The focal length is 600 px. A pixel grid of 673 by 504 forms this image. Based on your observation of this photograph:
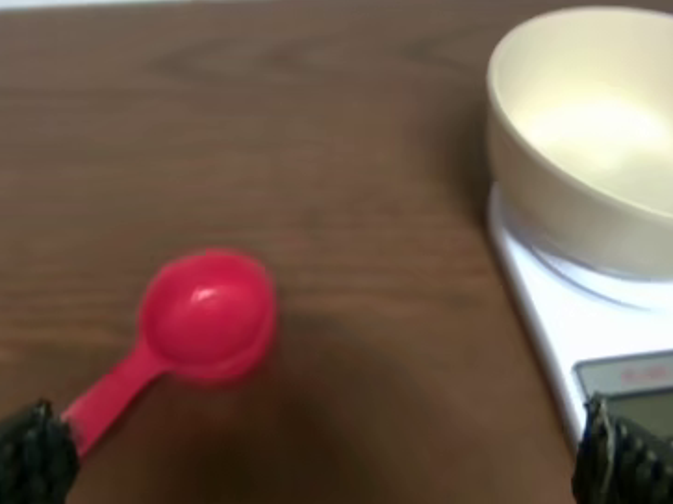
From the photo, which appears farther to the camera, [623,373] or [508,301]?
[508,301]

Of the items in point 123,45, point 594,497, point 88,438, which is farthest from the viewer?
point 123,45

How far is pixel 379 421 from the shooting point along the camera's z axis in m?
0.284

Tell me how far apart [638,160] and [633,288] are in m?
0.096

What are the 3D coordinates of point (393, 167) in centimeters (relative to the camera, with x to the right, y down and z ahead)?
(3.7, -5.5, 39.4)

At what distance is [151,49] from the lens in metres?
0.471

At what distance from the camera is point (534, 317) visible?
0.301m

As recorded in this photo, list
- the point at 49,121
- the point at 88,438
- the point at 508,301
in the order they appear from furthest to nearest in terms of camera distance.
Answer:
the point at 49,121, the point at 508,301, the point at 88,438

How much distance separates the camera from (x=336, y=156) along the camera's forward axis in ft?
1.307

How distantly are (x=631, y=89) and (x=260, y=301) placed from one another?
0.251 m

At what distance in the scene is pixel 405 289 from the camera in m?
0.333

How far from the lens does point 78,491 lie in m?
0.257

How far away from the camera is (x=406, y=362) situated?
0.998ft

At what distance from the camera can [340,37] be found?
492mm

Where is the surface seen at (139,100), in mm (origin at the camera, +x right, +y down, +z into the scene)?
(-142, -109, 429)

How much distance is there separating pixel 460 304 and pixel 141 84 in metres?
0.284

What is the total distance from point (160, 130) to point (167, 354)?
187 mm

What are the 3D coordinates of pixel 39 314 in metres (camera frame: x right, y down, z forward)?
(-0.155, 0.032, 0.312)

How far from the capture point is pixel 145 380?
271 mm

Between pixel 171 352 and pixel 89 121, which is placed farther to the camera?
pixel 89 121

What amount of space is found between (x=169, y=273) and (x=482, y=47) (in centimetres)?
33.4

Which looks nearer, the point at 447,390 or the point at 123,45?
the point at 447,390

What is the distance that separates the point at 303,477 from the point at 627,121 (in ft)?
0.910
